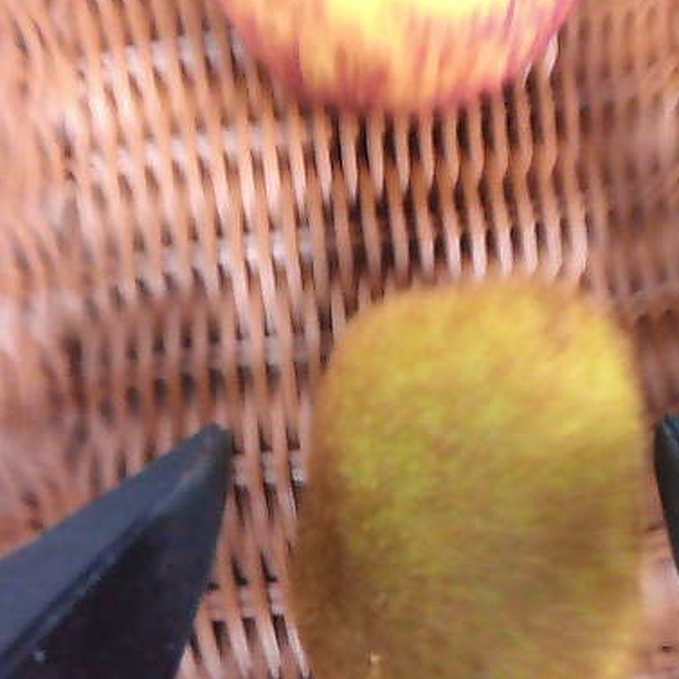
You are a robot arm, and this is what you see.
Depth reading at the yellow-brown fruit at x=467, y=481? About 11.3 cm.
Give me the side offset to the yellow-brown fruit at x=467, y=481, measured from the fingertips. Right: 0.2 cm.
